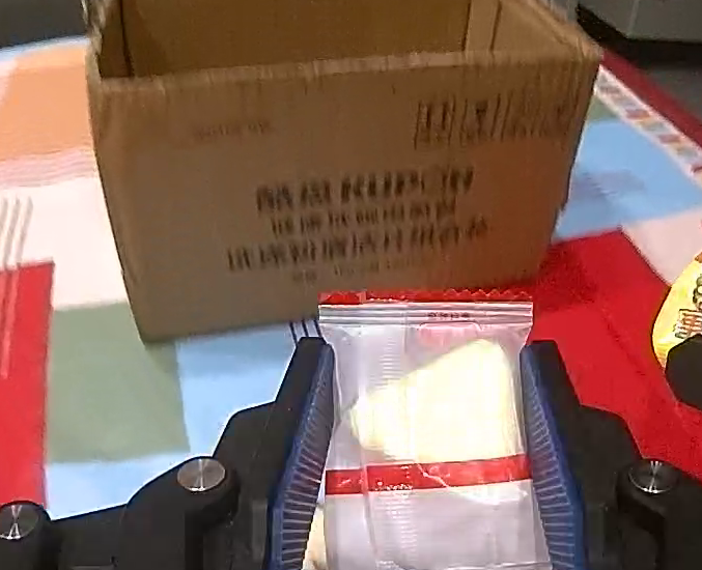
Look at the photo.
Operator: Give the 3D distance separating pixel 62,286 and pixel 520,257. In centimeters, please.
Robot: Straight line: 26.9 centimeters.
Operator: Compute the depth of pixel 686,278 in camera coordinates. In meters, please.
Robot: That's 0.158 meters.
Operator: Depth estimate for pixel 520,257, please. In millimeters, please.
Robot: I'd say 353 millimeters.
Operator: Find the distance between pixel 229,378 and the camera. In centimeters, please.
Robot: 31.9 centimeters or so.
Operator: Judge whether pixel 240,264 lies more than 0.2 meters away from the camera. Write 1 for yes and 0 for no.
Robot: 1
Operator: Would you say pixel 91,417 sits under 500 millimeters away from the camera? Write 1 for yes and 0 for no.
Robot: 1
